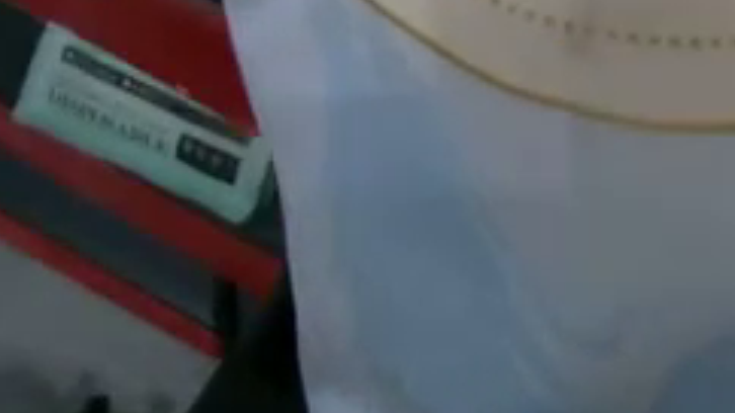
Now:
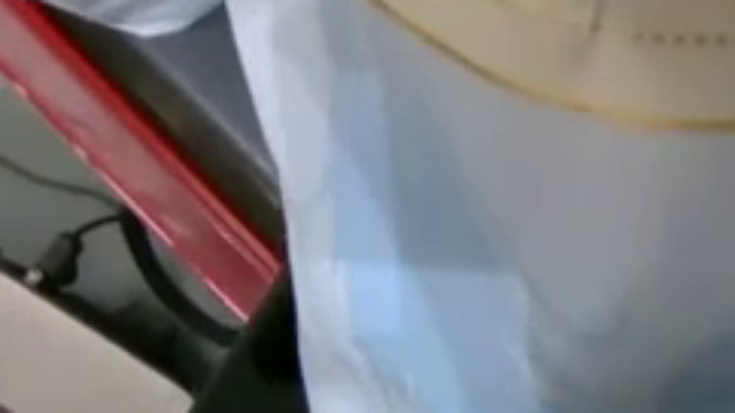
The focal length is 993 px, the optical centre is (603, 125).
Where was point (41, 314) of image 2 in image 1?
out of view
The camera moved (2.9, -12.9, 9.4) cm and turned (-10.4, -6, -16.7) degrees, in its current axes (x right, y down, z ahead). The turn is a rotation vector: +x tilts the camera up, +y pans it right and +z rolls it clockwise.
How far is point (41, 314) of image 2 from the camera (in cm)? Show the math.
In image 1: out of view, so can't triangulate
Depth by eye ≈ 84.7 cm
